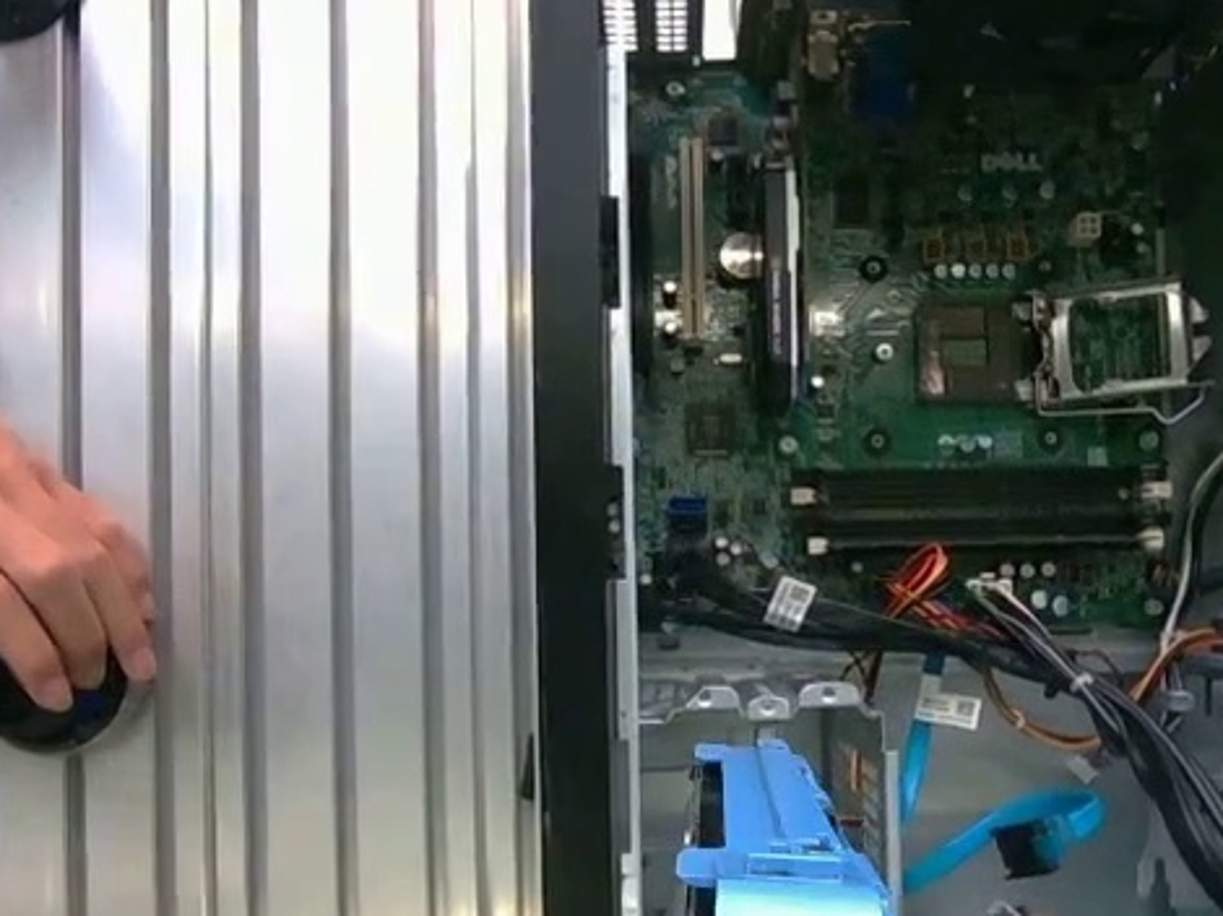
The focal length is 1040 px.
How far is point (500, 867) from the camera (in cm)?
45.9
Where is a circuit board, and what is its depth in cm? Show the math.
Position in the image: (909, 433)
Edges: (889, 564), (902, 122)
Size in pixels = √((902 - 889)² + (564 - 122)²) = 442 px
Actual size ≈ 19.3 cm
Distance = focal length × actual size / size in pixels = 1040 × 19.3 / 442 = 45.4 cm
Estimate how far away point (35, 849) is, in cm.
45.3
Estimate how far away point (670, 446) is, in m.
0.442
